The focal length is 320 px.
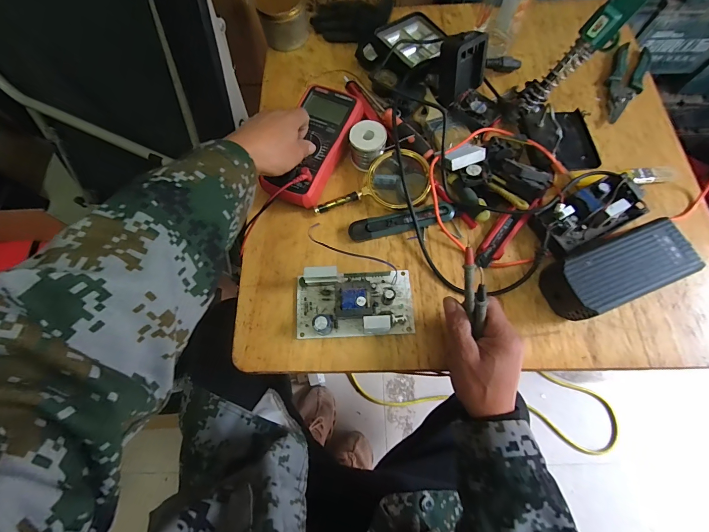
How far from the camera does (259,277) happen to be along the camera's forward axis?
1.452 feet

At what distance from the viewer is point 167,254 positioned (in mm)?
249

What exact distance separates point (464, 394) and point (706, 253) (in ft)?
1.28

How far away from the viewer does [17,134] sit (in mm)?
1027

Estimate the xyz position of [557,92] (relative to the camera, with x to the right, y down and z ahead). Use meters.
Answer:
(0.339, -0.289, 0.540)

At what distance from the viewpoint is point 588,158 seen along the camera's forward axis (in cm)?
48.2

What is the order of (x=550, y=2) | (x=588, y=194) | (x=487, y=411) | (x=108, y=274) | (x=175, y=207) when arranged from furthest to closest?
(x=550, y=2)
(x=588, y=194)
(x=487, y=411)
(x=175, y=207)
(x=108, y=274)

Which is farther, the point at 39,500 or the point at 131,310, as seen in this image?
the point at 131,310

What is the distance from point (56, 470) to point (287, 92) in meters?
0.57

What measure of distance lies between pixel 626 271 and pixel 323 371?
1.224 ft

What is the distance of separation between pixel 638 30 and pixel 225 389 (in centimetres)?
109.2

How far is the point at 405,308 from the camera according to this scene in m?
0.42

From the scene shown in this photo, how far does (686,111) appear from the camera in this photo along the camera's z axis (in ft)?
2.73

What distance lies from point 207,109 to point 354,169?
0.21 meters

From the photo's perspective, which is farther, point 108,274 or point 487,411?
point 487,411

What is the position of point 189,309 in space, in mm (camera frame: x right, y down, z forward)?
(-144, 38, 282)

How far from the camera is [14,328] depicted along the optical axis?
0.17 meters

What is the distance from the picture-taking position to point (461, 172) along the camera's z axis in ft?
1.51

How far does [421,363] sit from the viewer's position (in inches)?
15.93

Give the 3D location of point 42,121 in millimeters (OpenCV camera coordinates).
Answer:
(-669, -309, 692)

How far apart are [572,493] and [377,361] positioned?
2.711ft

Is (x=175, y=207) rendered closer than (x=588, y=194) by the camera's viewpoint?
Yes

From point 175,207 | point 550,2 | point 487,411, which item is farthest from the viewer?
point 550,2
